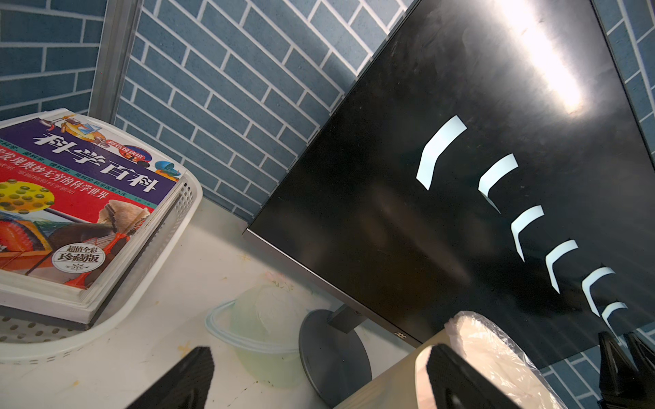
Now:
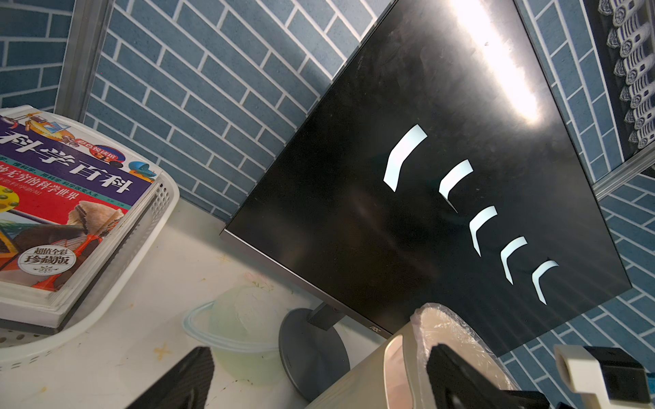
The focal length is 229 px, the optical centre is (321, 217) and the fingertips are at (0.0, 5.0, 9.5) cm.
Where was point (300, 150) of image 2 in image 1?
[325, 146]
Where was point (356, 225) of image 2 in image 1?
[381, 225]
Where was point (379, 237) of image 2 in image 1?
[406, 238]
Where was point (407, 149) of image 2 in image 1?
[443, 143]
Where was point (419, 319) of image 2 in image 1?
[456, 329]
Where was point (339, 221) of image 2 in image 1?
[364, 220]
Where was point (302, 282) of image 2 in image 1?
[322, 282]
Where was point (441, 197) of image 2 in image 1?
[480, 196]
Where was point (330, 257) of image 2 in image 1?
[353, 259]
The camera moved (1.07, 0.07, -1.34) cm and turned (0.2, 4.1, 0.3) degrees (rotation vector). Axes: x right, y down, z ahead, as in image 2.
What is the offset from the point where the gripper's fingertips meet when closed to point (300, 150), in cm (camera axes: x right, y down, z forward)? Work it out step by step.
In image 1: (325, 146)
Lens distortion: small
With the camera's turn undone = (325, 146) rotated by (-0.2, -4.1, -0.3) degrees = (308, 147)
Shift in x = 308 - 300 = 8 px, too small to triangulate
Estimated depth: about 24.5 cm
Right of the camera: about -2.3 cm
Down from the camera: about -6.7 cm
Offset = (right, down, depth) - fingertips = (-2.3, -6.7, 24.5) - (0.0, 5.0, 9.5) = (-2.3, -11.7, 15.0) cm
Between the fingers? no
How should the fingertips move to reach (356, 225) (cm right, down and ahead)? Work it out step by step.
In image 1: (381, 225)
Lens distortion: small
With the camera's turn undone = (381, 225) rotated by (-0.2, -4.1, -0.3) degrees = (364, 225)
Shift in x = 364 - 356 = 8 px, too small to triangulate
Estimated depth: about 30.2 cm
Right of the camera = (x - centre x) * depth / focal length = (356 - 321) * 30.2 / 229 = 4.6 cm
Down from the camera = (y - centre y) * depth / focal length = (225 - 217) * 30.2 / 229 = 1.1 cm
Offset = (right, down, depth) - fingertips = (4.6, 1.1, 30.2) - (0.0, 5.0, 9.5) = (4.6, -3.9, 20.7) cm
Between the fingers? no
